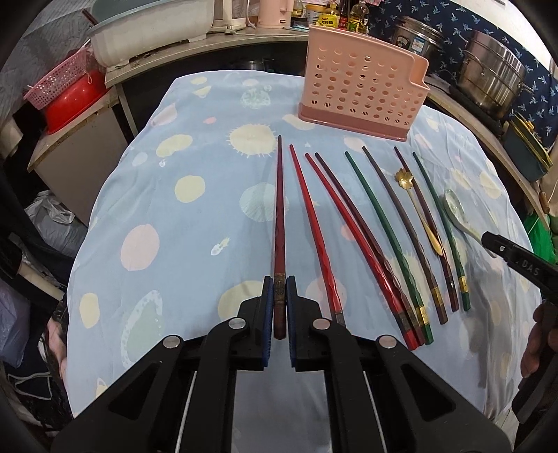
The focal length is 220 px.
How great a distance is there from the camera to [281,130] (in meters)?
0.273

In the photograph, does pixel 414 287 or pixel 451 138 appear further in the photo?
pixel 451 138

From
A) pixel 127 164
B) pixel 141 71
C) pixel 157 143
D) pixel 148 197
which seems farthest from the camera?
pixel 141 71

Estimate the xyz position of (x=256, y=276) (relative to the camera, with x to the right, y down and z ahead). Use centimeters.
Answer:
(-1.9, 4.1, 17.0)

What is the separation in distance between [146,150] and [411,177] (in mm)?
359

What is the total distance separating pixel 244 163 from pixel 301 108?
139mm

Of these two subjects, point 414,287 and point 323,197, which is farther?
point 323,197

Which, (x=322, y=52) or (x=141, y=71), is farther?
(x=141, y=71)

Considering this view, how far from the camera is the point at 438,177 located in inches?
10.03

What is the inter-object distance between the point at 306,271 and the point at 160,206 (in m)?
0.156

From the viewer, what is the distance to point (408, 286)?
0.171 meters

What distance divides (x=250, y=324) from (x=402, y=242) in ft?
0.609

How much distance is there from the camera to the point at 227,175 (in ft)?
0.734

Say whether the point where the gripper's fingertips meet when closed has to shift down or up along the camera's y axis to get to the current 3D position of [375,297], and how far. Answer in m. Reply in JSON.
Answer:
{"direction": "down", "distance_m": 0.027}

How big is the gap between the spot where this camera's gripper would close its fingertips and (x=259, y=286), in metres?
0.041

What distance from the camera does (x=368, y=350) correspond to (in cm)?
6.0

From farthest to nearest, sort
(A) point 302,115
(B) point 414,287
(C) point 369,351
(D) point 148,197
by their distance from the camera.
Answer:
(A) point 302,115, (D) point 148,197, (B) point 414,287, (C) point 369,351

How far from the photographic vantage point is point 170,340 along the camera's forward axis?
0.058 metres

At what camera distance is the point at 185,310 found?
0.148 meters

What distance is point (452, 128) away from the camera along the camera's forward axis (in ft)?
1.118

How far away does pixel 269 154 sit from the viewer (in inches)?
9.68

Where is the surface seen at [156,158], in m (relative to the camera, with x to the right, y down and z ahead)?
(-0.156, -0.086, 0.231)

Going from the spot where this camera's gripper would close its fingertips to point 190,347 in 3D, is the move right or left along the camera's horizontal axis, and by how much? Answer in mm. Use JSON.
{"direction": "left", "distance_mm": 31}

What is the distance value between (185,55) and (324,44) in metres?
0.426

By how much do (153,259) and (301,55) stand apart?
0.966 metres

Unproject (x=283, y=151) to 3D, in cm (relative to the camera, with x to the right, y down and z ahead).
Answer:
(0.4, -9.1, 25.0)

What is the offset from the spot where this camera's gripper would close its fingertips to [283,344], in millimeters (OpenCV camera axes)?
(3, 53, 12)
